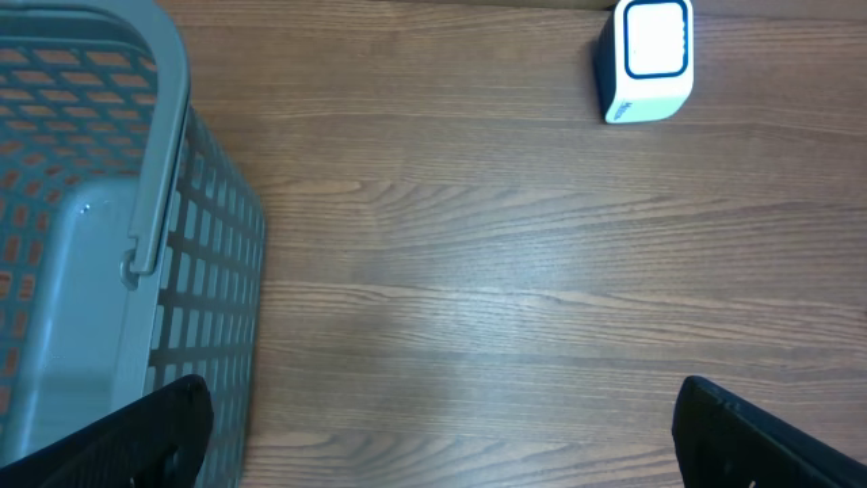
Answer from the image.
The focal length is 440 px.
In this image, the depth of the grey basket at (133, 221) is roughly 8.7 inches.
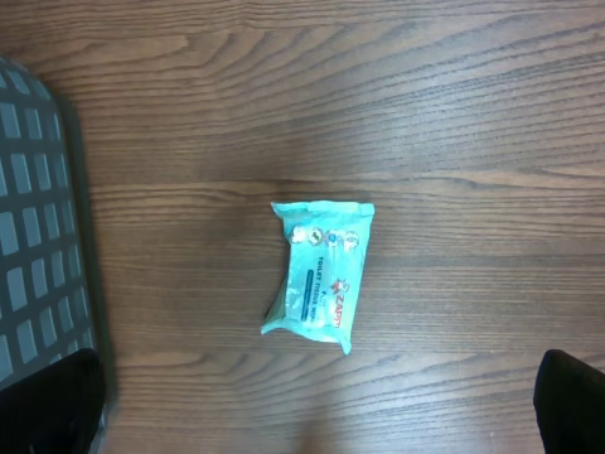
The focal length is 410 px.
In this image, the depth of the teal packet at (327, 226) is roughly 13.5 inches.
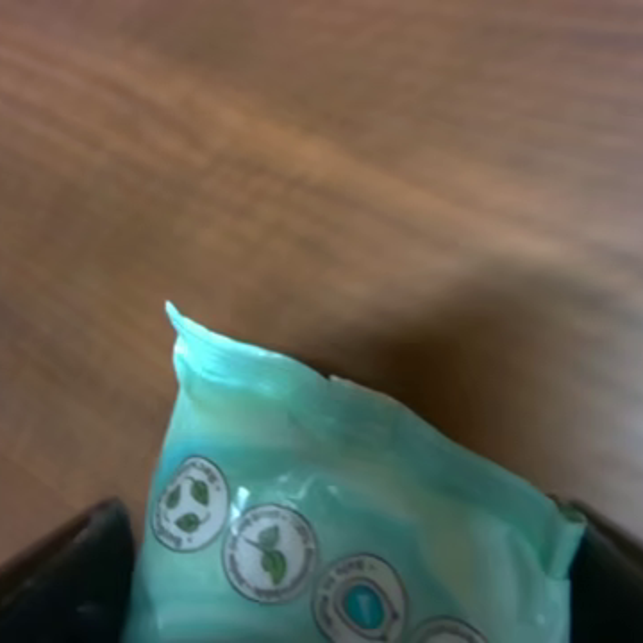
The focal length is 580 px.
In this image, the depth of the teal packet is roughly 3.0 inches.
